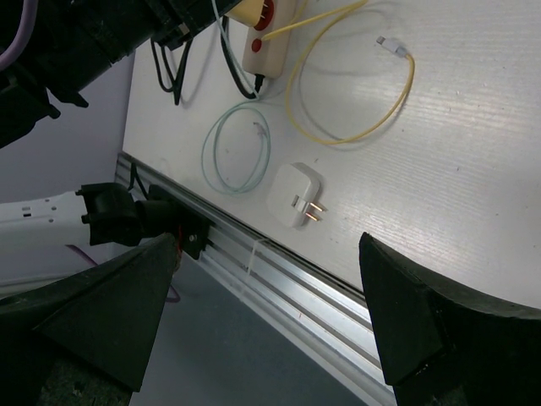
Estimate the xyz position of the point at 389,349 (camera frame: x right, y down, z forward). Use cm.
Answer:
(3.6, 4.8, 10.7)

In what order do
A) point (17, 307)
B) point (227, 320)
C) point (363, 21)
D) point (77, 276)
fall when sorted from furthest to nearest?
point (227, 320), point (363, 21), point (77, 276), point (17, 307)

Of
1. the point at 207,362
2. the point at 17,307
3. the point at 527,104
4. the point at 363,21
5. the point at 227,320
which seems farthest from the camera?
the point at 207,362

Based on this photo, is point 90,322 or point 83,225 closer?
point 90,322

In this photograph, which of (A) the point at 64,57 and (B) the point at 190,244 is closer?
(A) the point at 64,57

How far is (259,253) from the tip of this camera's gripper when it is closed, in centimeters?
28.7

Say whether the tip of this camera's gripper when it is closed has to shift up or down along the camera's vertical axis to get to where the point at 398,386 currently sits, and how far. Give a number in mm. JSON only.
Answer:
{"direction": "down", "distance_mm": 37}

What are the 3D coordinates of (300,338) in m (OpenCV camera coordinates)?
(0.027, 0.158, 0.380)

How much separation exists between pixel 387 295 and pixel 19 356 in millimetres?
97

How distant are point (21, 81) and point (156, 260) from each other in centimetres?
25.1

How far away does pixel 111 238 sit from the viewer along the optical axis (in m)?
0.47

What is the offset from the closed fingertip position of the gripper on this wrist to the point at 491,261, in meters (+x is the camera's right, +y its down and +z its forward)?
(0.169, 0.028, 0.102)

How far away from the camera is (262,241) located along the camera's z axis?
1.406ft

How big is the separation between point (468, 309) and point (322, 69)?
1.115 feet

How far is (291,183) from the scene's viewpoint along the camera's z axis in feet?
1.24

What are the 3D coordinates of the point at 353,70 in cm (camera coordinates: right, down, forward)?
(7.8, -13.3, 33.6)

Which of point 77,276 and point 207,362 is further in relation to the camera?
point 207,362

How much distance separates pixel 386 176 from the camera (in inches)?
12.25

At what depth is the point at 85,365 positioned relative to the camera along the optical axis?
0.08 meters

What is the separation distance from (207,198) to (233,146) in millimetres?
98

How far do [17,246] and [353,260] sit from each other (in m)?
0.41

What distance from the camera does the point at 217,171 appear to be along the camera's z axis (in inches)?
19.68

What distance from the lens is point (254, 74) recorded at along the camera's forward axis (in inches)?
16.04

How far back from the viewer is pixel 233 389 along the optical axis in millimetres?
466

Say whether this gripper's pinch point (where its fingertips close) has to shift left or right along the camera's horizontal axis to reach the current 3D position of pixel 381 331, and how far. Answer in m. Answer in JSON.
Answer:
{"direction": "right", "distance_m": 0.042}

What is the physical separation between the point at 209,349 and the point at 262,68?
41.3 centimetres

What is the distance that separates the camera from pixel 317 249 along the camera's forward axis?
367 mm
